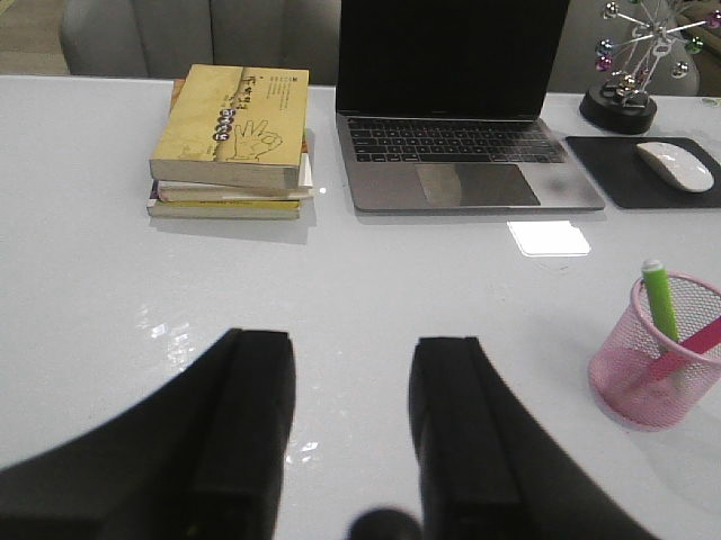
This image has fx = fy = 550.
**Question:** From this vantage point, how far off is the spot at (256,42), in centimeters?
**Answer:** Around 101.6 centimeters.

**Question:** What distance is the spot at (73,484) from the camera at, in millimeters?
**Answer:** Around 64 millimeters.

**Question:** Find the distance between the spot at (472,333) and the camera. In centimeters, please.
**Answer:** Around 50.3 centimeters.

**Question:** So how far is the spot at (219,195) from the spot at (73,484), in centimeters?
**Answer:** Around 52.4 centimeters.

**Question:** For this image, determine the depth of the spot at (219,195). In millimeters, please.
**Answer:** Around 569 millimeters.

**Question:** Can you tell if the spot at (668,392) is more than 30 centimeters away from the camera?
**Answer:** Yes.

